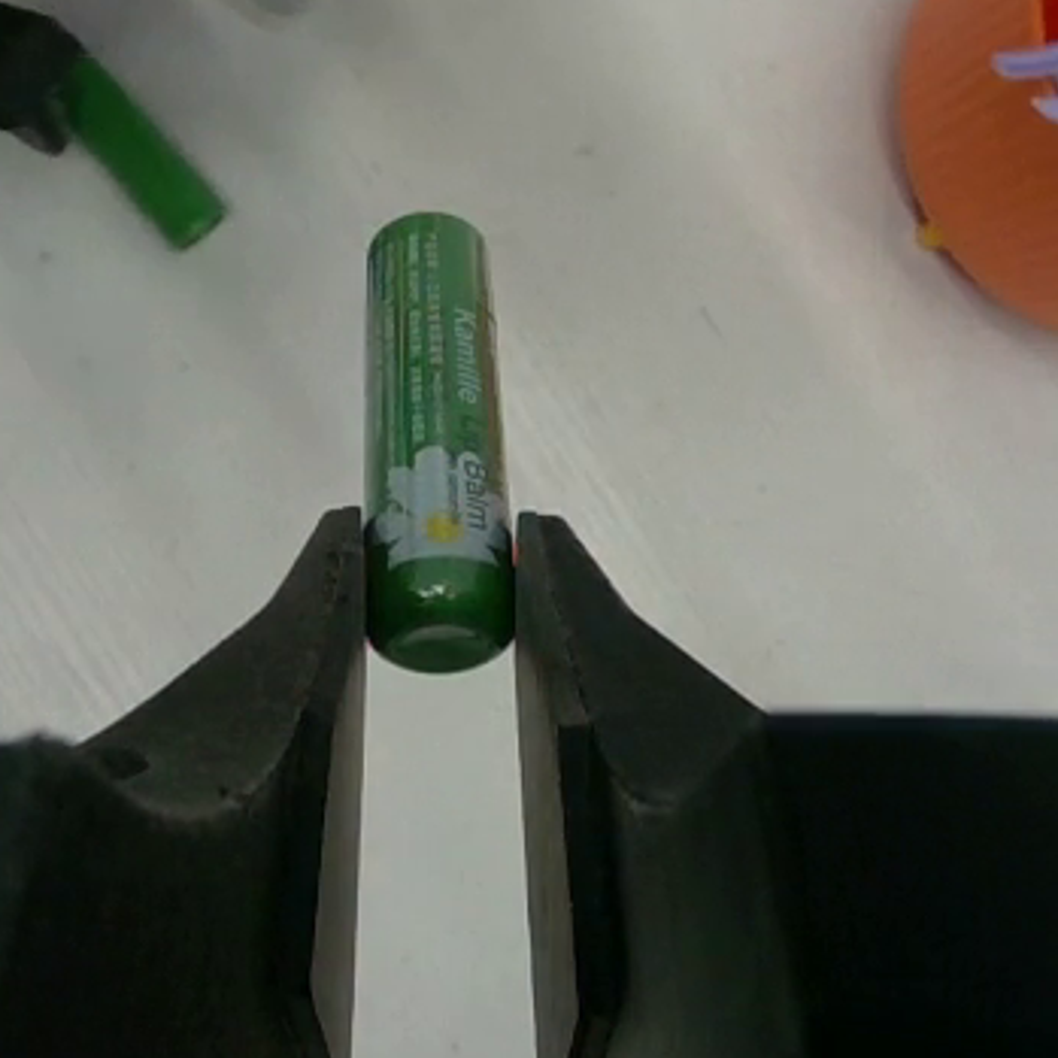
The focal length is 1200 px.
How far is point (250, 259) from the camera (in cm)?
33.9
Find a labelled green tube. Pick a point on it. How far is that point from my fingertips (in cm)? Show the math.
Where the fingertips would meet: pixel (438, 544), depth ≈ 14.9 cm
Labelled green tube: pixel (441, 395), depth ≈ 14.7 cm
Ahead = object depth - fingertip depth = 14.7 - 14.9 = -0.2 cm
Right of the fingertips ≈ 0.0 cm
Down from the fingertips ≈ -1.8 cm
Total distance = sqrt(ahead^2 + right^2 + down^2) = sqrt((-0.2)^2 + 0.0^2 + (-1.8)^2) = 1.8 cm
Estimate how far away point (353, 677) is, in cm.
9.1
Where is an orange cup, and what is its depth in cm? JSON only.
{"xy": [1047, 168], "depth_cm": 28.2}
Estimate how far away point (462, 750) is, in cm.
33.3
